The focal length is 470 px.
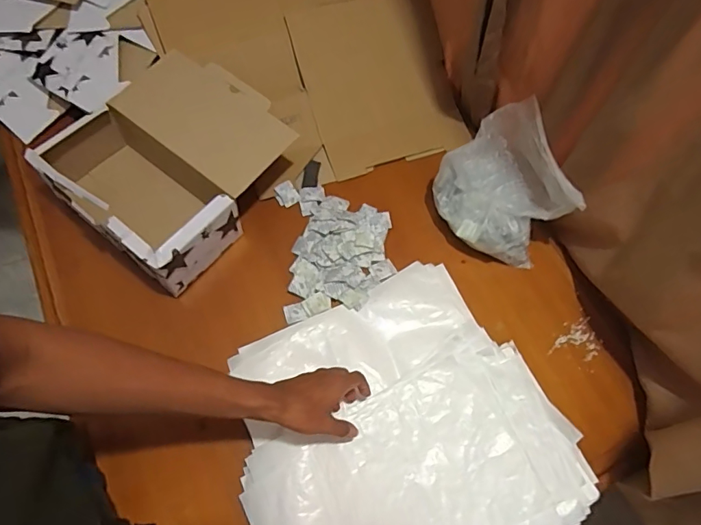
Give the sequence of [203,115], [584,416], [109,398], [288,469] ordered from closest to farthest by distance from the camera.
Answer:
1. [109,398]
2. [288,469]
3. [584,416]
4. [203,115]

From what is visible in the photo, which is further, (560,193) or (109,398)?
(560,193)

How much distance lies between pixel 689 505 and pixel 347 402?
1.579 ft

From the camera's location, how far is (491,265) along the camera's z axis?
30.19 inches

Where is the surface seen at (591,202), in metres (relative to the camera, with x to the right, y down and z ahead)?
(0.339, -0.084, 0.652)

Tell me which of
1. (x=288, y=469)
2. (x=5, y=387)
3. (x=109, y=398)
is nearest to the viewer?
(x=5, y=387)

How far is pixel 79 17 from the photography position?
2.775 feet

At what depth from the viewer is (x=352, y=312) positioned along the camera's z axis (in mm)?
713

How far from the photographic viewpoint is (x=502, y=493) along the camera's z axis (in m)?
0.61

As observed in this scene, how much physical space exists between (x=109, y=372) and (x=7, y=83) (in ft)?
2.46

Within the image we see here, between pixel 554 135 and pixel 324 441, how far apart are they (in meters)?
0.54

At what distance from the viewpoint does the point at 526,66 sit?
0.70 meters

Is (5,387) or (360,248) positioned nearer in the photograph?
(5,387)

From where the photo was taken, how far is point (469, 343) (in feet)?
2.21

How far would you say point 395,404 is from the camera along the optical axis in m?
0.65

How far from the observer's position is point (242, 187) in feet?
2.26

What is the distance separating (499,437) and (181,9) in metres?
0.87

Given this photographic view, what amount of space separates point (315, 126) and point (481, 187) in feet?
1.07

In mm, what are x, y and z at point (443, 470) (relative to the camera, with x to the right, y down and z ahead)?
(124, 278, 621)

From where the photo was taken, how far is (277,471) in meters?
0.60

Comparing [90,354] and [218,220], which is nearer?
[90,354]

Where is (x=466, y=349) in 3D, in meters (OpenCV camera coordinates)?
(0.167, 0.125, 0.671)

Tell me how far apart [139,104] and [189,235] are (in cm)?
27.3
